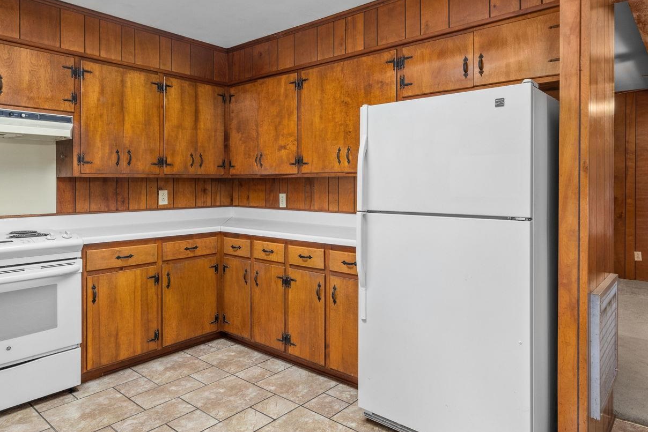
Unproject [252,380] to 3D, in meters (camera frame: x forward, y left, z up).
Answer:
(3.12, 0.47, -1.07)

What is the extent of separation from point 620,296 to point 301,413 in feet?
15.0

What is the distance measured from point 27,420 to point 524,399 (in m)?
2.53

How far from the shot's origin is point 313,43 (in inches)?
135

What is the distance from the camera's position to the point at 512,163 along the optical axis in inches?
78.8

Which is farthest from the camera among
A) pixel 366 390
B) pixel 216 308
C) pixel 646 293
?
pixel 646 293

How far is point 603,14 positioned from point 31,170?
3523mm

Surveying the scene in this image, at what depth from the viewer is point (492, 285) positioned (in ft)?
6.81

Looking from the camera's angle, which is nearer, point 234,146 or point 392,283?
point 392,283

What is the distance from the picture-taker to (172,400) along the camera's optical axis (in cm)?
282

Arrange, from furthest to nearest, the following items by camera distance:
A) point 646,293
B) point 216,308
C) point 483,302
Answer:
point 646,293, point 216,308, point 483,302

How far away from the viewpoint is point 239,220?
4.28 m

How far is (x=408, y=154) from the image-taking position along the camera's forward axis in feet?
7.64

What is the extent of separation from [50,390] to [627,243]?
6.74 metres

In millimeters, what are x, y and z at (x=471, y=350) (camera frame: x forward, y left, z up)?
(2160, -649, -593)

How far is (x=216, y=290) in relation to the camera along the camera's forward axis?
3837mm

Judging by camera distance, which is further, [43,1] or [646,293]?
[646,293]

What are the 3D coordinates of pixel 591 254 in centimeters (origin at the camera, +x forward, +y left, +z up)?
(210, -116, -16)

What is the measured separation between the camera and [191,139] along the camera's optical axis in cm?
381

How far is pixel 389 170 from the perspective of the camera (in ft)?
7.90

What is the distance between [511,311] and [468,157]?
68cm

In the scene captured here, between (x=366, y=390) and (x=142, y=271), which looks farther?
(x=142, y=271)

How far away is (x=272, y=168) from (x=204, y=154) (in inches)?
25.5
